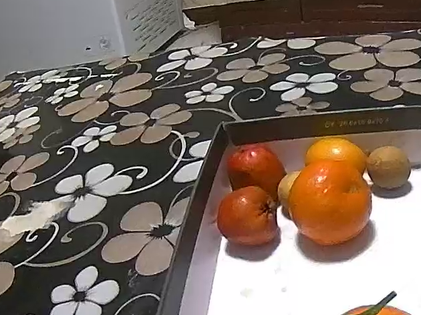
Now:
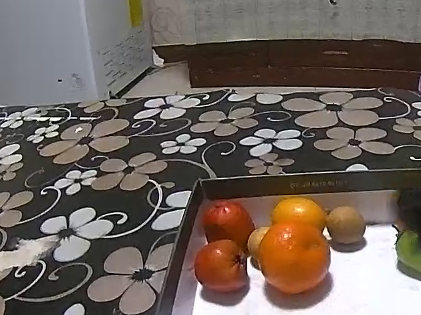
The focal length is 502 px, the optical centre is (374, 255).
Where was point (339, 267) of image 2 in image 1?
[382, 214]
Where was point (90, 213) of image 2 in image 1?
[108, 169]
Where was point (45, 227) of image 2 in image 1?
[60, 188]
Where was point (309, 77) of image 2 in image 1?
[344, 28]
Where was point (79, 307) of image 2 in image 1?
[92, 270]
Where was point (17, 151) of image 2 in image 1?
[34, 113]
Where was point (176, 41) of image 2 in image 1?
[206, 2]
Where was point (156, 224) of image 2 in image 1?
[178, 176]
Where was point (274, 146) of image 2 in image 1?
[307, 90]
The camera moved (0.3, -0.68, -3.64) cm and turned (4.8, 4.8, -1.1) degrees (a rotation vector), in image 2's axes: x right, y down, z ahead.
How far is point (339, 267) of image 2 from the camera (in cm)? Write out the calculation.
Match in image 1: (382, 214)
Lens distortion: small
With the camera's turn undone = (382, 214) rotated by (-4.8, -4.8, 1.1) degrees = (340, 256)
Disparity in y = 256 − 267 = -11 px
Pixels from centre = 256 − 255 = 1 px
Depth = (focal length × move down − pixels from centre × move ahead) ÷ disparity = (502 × (-0.68) − 1 × (-3.64)) ÷ (-11) = (-341.36 − (-3.64)) ÷ (-11) = -337.72 ÷ (-11) = 30.7 cm
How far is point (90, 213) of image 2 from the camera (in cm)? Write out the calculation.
Match in image 1: (108, 169)
Lens distortion: too large to triangulate
Depth by eye ≈ 35.4 cm
